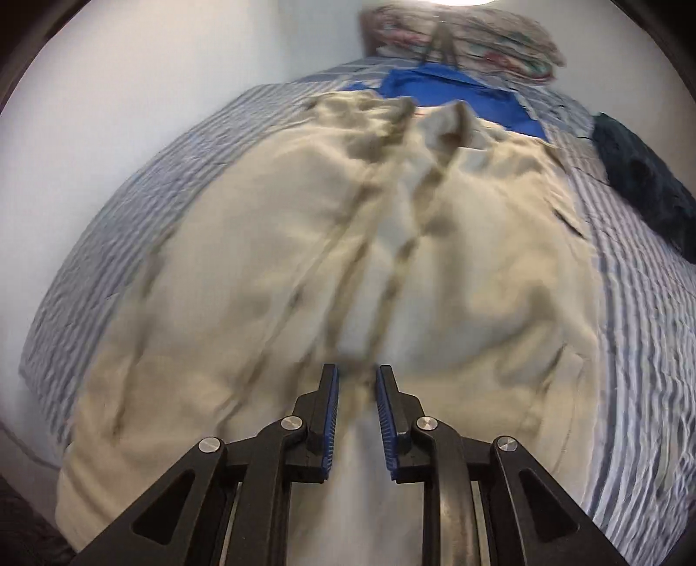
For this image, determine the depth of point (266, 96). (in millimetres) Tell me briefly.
About 393 millimeters.
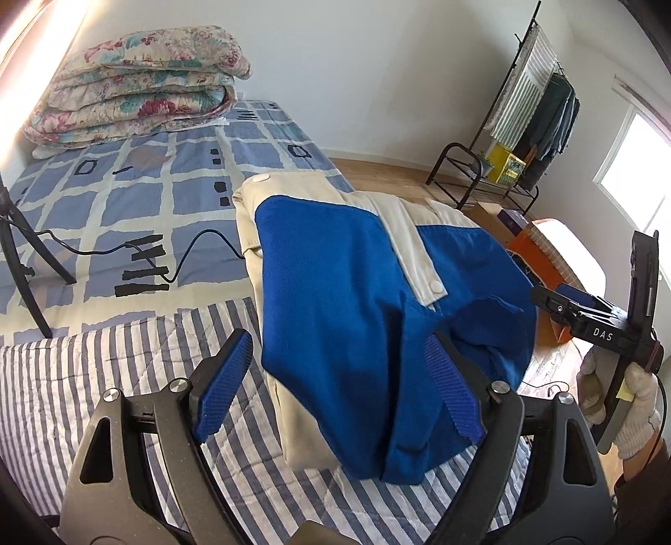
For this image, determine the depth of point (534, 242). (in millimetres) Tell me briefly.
About 1069 millimeters.
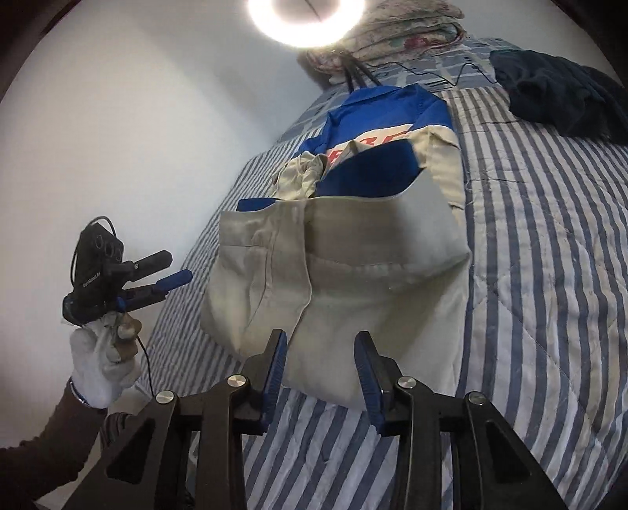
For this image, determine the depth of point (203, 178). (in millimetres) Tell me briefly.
About 599 millimeters.
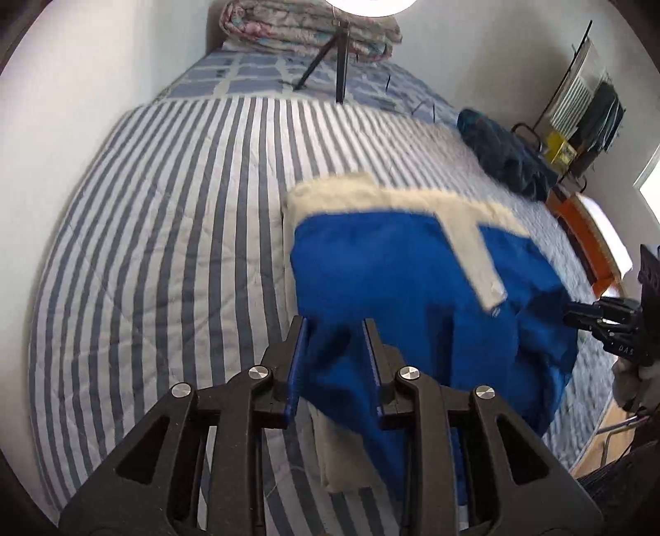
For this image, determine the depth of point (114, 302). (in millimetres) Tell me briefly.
About 140 millimeters.
